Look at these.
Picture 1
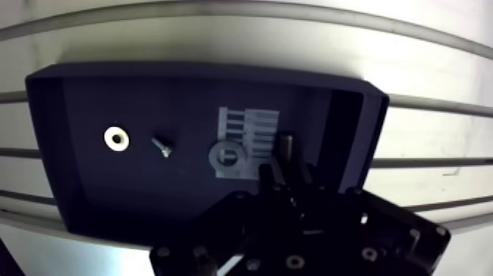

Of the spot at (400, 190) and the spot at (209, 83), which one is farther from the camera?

Of the pair the spot at (209, 83) and the spot at (400, 190), the one farther out is the spot at (400, 190).

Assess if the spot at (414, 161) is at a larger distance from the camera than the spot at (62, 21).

yes

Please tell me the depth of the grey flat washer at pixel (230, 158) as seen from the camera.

The grey flat washer at pixel (230, 158) lies at roughly 18.1 cm from the camera.

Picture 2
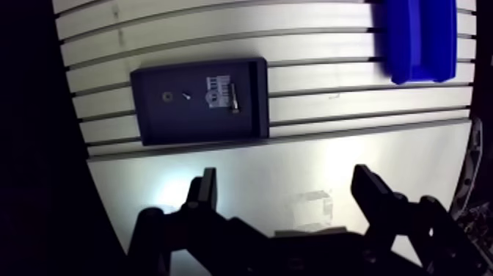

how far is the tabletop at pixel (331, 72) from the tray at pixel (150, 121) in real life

The actual distance between the tray at pixel (150, 121) and the tabletop at pixel (331, 72) is close to 31.0 cm.

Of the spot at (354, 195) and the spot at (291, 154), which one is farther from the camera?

Of the spot at (291, 154) and the spot at (354, 195), the one sitting further away is the spot at (291, 154).

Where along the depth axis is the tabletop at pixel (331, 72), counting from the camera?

The range from the camera to the tabletop at pixel (331, 72) is 43.1 cm.

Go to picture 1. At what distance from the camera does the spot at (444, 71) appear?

The spot at (444, 71) lies at roughly 15.7 cm from the camera.

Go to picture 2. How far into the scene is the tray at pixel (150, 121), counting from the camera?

Seen from the camera, the tray at pixel (150, 121) lies at a depth of 45.9 cm.

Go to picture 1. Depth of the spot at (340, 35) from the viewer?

The depth of the spot at (340, 35) is 15.1 cm.

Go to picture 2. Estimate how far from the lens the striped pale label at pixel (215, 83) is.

The z-distance from the camera to the striped pale label at pixel (215, 83) is 43.4 cm.

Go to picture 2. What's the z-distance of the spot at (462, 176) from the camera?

The spot at (462, 176) sits 50.0 cm from the camera.

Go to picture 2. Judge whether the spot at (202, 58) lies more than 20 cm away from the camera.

yes

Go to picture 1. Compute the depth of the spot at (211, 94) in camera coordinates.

The depth of the spot at (211, 94) is 16.2 cm.

